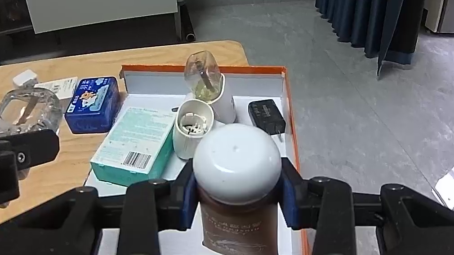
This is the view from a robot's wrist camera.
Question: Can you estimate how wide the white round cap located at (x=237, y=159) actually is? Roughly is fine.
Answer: Approximately 29 millimetres.

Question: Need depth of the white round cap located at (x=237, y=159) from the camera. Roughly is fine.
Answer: It's roughly 105 millimetres from the lens.

